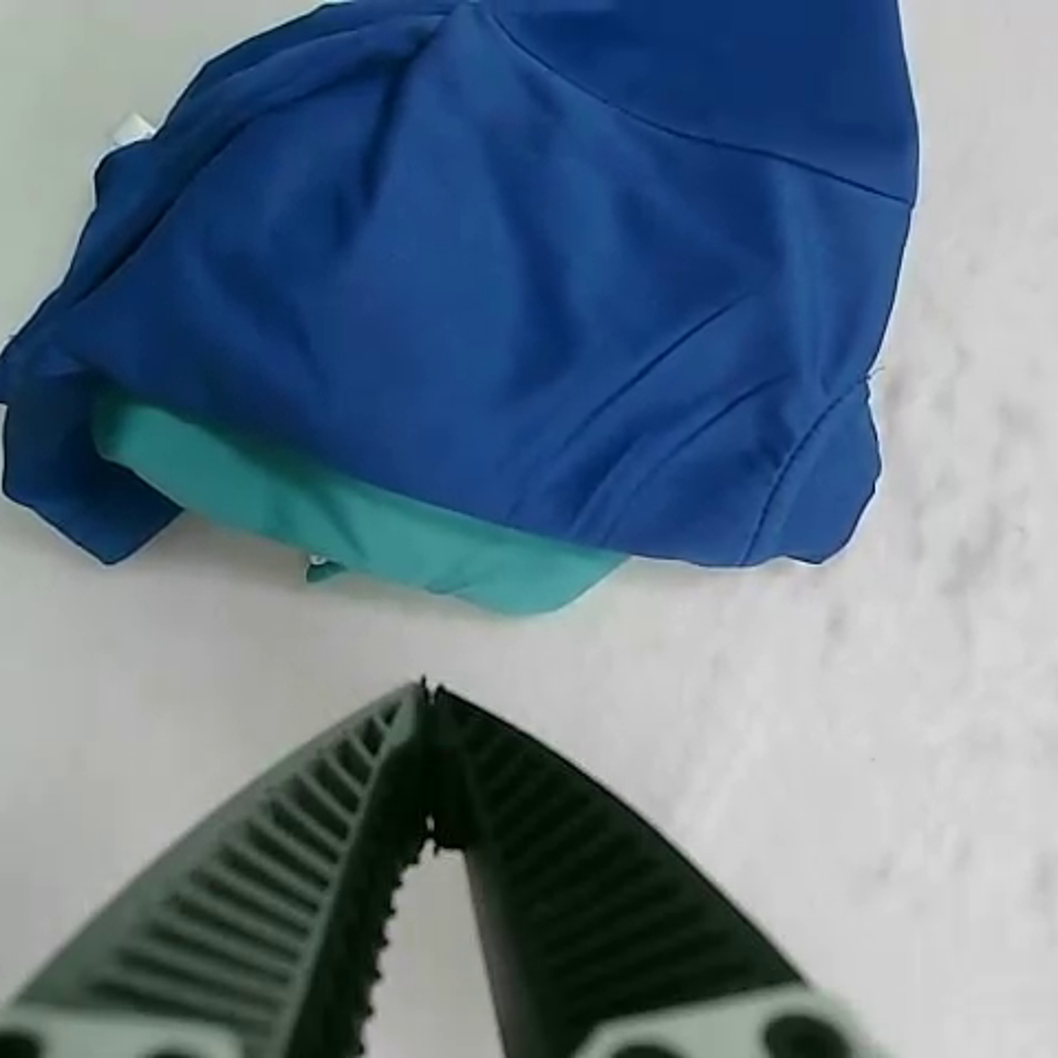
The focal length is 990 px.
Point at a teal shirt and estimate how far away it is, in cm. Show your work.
Position in the image: (380, 532)
Edges: (96, 447), (572, 601)
Size in pixels = √((572 - 96)² + (601 - 447)²) = 500 px
Physical size ≈ 13.7 cm
Depth = focal length × physical size / size in pixels = 990 × 13.7 / 500 = 27.1 cm
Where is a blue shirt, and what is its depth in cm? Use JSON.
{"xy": [510, 289], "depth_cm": 26.0}
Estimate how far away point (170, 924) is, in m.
0.086
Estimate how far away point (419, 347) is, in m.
0.255
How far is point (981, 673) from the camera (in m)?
0.268
